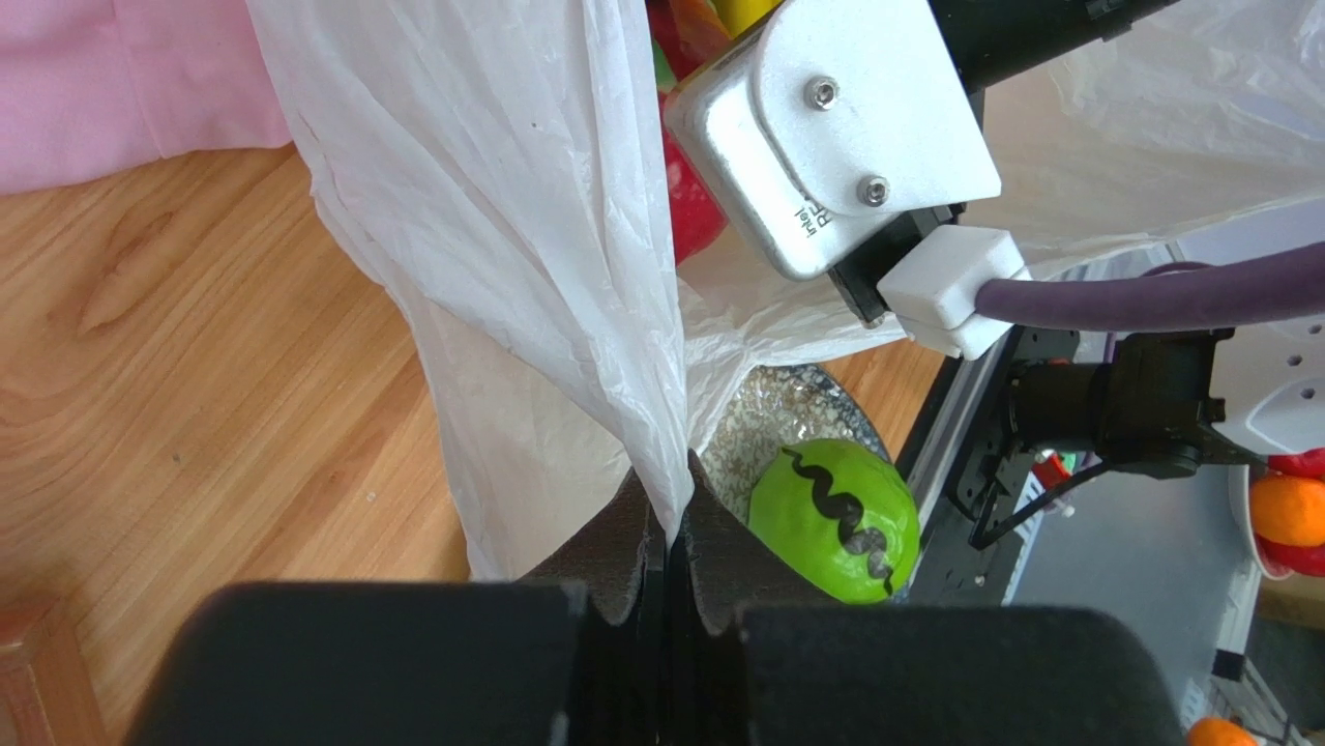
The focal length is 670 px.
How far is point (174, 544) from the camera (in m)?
0.227
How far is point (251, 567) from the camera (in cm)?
24.0
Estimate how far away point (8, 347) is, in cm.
20.6
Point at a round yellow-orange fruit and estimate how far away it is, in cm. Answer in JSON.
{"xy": [1286, 495], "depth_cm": 67.3}
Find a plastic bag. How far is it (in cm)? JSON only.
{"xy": [471, 107], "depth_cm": 10.8}
